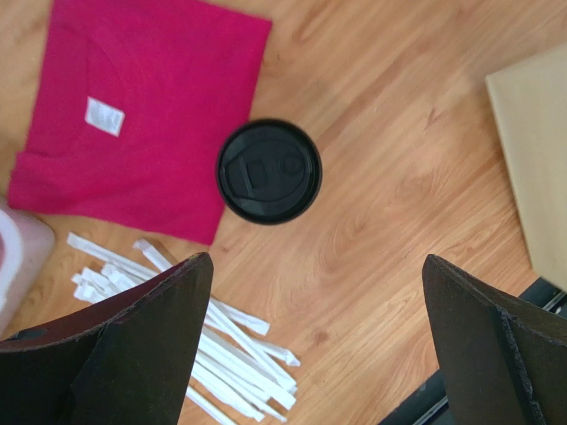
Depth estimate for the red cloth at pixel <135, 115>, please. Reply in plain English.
The red cloth at pixel <135, 115> lies at roughly 40.8cm from the camera.

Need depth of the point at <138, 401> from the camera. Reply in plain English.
From where the picture was taken, the point at <138, 401> is about 9.3cm away.

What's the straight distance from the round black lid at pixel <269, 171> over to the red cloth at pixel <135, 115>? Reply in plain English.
The real-world distance between the round black lid at pixel <269, 171> and the red cloth at pixel <135, 115> is approximately 18.4cm.

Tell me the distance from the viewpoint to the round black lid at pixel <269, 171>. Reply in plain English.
The camera is separated from the round black lid at pixel <269, 171> by 31.0cm.

